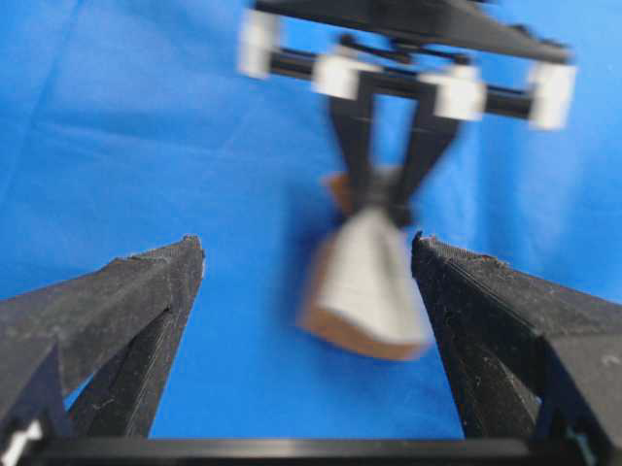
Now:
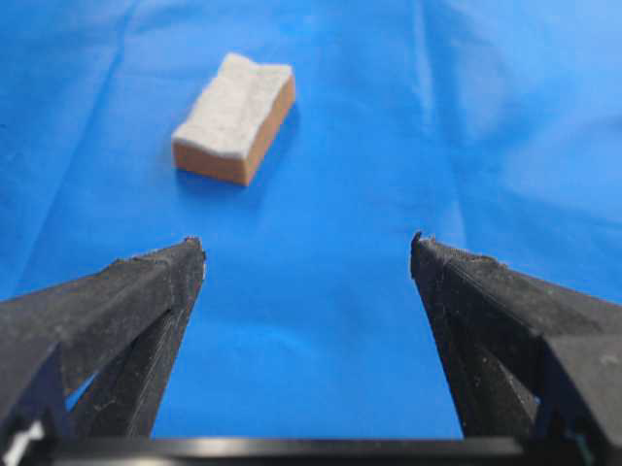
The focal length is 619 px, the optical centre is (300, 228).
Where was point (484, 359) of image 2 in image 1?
on the gripper
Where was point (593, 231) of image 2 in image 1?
out of view
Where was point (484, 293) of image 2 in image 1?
on the gripper
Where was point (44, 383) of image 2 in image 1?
on the gripper
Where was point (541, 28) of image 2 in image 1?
out of view
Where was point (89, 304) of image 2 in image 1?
on the gripper
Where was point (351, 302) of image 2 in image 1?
out of view
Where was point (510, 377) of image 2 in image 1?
on the gripper
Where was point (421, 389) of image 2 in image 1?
out of view
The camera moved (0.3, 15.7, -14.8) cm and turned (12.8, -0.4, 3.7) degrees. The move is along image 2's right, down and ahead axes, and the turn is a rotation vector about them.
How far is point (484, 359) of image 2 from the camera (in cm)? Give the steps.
Match in image 1: it moves with the camera, so can't triangulate
Depth ≈ 13.3 cm
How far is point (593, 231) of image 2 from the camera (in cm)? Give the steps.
Match in image 1: out of view, so can't triangulate
Depth ≈ 41.6 cm
